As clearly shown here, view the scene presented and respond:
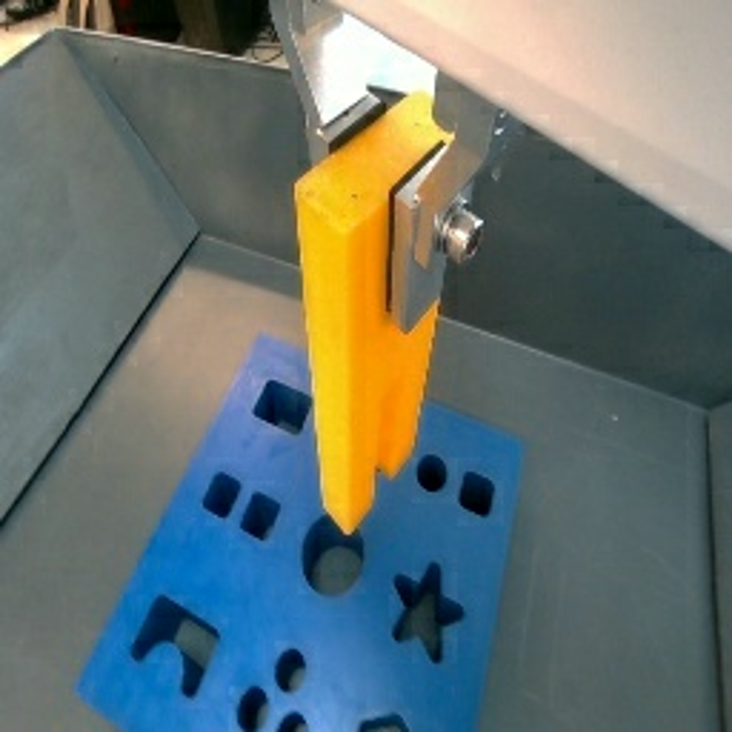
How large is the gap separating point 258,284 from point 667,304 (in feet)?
1.25

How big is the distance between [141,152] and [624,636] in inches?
22.21

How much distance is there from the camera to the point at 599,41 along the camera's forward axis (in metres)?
0.06

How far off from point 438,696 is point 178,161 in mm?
461

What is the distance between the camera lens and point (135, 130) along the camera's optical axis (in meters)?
0.49

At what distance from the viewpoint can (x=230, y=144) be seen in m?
0.46

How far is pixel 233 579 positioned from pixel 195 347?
211mm

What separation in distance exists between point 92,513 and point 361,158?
1.177 ft

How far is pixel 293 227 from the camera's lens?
0.47 metres

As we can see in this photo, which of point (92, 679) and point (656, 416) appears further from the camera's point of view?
point (656, 416)

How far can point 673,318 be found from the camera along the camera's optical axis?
14.29 inches

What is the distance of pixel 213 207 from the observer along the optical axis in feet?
1.65

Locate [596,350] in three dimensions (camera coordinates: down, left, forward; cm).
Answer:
(-1.1, -21.7, 40.4)

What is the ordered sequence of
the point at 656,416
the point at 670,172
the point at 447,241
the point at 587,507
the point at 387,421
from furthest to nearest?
the point at 656,416, the point at 587,507, the point at 387,421, the point at 447,241, the point at 670,172

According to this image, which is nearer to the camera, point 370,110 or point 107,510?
point 370,110

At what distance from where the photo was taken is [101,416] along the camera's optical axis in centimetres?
41.4

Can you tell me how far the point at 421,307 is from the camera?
0.467ft

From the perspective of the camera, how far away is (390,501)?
312 millimetres

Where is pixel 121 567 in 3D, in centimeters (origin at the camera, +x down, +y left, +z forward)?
(11.9, 18.6, 34.9)

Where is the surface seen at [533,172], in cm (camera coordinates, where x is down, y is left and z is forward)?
(-11.7, -14.2, 35.9)

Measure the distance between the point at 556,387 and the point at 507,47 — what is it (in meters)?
0.38

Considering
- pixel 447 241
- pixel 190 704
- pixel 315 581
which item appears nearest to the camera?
pixel 447 241

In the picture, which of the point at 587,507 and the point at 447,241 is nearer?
the point at 447,241
